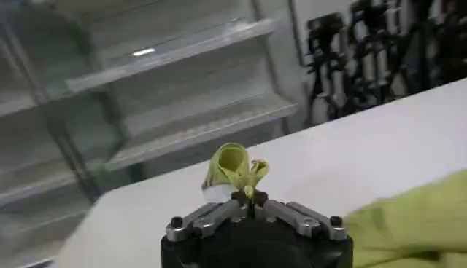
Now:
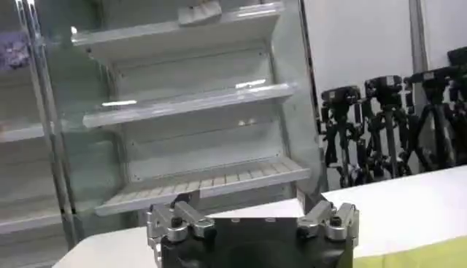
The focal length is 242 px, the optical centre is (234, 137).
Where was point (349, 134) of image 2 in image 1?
[335, 64]
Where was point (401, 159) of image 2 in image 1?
[387, 82]
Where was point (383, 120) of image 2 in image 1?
[368, 45]
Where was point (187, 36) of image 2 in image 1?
out of view
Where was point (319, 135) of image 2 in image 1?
[302, 68]
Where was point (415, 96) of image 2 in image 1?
[404, 13]
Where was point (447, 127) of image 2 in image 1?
[433, 44]
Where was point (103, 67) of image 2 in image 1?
[74, 22]
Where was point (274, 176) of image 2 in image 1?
[264, 115]
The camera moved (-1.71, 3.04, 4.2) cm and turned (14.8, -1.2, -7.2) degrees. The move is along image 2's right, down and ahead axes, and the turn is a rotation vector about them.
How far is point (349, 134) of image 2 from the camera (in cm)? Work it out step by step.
Match in image 1: (335, 64)
Lens distortion: small
Corrected for the turn = (335, 64) rotated by (-14.8, 1.2, 7.2) degrees = (342, 141)
Disparity in x = 342 - 349 = -7 px, too small to triangulate
Depth ≈ 111.0 cm
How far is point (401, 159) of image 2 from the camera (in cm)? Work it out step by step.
Match in image 1: (387, 82)
Lens distortion: small
Corrected for the turn = (387, 82) rotated by (-14.8, 1.2, 7.2) degrees = (394, 165)
Disparity in x = 394 - 401 = -7 px, too small to triangulate
Depth ≈ 125.1 cm
